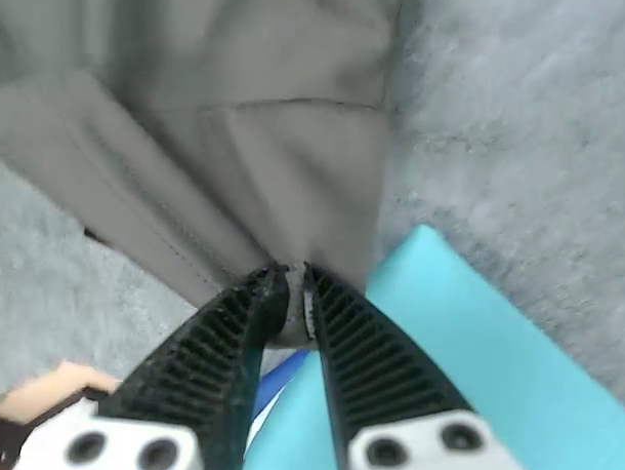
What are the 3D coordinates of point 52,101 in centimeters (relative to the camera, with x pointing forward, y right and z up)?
(19.1, -10.8, 5.5)

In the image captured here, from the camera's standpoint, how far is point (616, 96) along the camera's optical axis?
0.200 m

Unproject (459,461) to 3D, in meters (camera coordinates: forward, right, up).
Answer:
(0.073, 0.023, -0.035)

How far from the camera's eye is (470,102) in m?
0.201

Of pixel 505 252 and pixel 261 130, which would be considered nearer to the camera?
pixel 261 130

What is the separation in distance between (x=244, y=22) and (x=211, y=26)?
0.013 m

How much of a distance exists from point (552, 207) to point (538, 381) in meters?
0.083

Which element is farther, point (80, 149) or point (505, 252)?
point (505, 252)

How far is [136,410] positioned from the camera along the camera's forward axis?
0.084m

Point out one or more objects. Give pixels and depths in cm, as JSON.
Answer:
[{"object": "teal shirt", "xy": [475, 338], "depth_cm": 21.6}]

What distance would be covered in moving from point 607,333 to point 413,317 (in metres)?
0.121

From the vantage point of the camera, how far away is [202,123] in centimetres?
19.9

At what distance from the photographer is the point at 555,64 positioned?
195 millimetres

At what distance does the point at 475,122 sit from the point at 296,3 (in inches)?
3.60

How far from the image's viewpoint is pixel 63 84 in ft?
0.626

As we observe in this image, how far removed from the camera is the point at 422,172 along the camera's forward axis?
215 mm

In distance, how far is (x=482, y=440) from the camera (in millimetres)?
77
